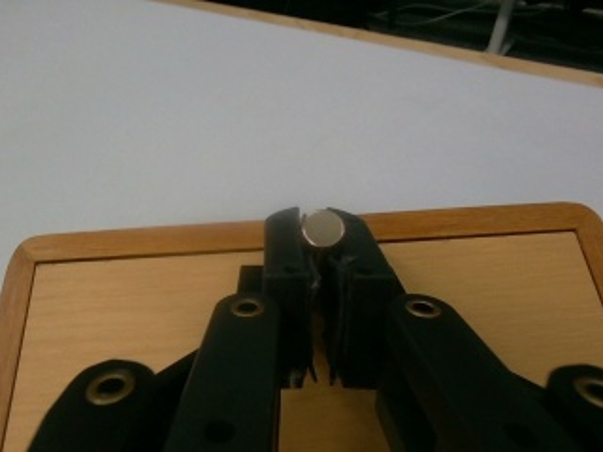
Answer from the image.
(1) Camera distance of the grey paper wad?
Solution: not in the image
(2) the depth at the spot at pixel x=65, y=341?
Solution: 8.8 centimetres
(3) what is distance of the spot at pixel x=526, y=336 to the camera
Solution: 9.4 centimetres
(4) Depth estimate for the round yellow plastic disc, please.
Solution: not in the image
